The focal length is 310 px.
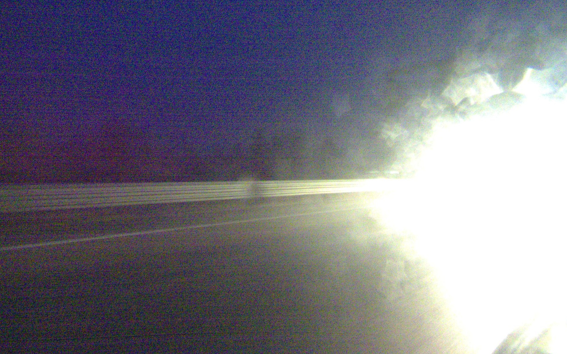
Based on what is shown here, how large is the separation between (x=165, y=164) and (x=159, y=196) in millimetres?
59116

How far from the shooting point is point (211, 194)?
12444mm

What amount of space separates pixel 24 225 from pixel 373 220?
32.7 ft

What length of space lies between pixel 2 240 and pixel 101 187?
8.92ft

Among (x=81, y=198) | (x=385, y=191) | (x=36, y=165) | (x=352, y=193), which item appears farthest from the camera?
(x=385, y=191)

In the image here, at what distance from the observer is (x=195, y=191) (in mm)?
11977

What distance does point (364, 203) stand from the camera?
14884 millimetres

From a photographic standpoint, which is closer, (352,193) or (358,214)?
(358,214)

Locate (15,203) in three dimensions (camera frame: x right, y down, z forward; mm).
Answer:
(-7487, 722, 8515)

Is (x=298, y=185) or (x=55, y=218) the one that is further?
(x=298, y=185)

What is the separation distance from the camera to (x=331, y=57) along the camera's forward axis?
46.6 inches

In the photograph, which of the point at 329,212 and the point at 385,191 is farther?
the point at 385,191

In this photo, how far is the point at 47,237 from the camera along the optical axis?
8.88 metres

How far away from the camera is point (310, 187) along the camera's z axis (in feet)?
52.8

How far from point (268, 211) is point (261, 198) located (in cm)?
424

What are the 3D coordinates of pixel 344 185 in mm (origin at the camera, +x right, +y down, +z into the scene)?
(3544, 462, 17866)

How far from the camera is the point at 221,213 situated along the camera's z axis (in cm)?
1209

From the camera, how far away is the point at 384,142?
24751 mm

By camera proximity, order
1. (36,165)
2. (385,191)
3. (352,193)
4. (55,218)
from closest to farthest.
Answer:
1. (55,218)
2. (36,165)
3. (352,193)
4. (385,191)

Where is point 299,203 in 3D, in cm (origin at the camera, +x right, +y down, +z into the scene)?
(78, 124, 1483)

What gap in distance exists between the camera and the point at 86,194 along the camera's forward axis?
9.60 m

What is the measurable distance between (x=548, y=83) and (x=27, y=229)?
24.6m

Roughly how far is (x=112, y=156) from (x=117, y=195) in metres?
68.8
